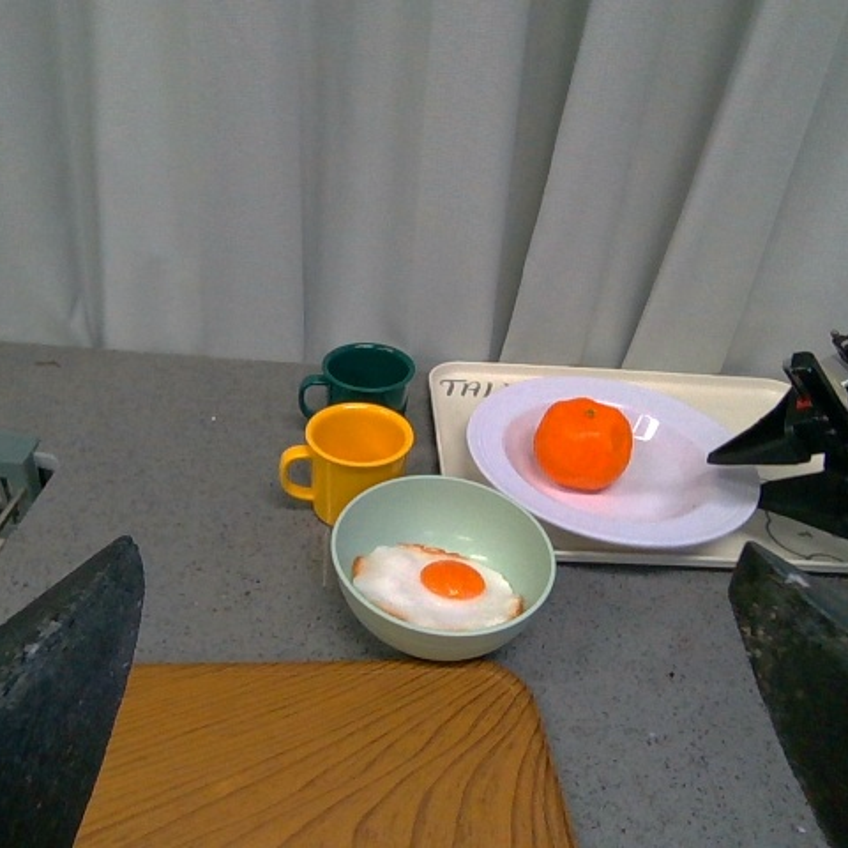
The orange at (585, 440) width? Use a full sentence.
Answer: The width of the orange at (585, 440) is 7 cm.
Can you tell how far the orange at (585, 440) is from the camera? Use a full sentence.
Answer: The orange at (585, 440) sits 53 cm from the camera.
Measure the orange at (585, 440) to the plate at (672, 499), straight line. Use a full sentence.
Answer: Going straight from the orange at (585, 440) to the plate at (672, 499) covers 10 cm.
